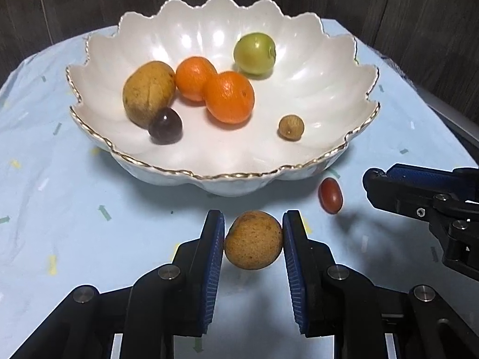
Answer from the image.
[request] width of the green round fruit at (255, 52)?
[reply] 47 mm
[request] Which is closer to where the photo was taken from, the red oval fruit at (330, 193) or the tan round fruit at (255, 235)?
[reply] The tan round fruit
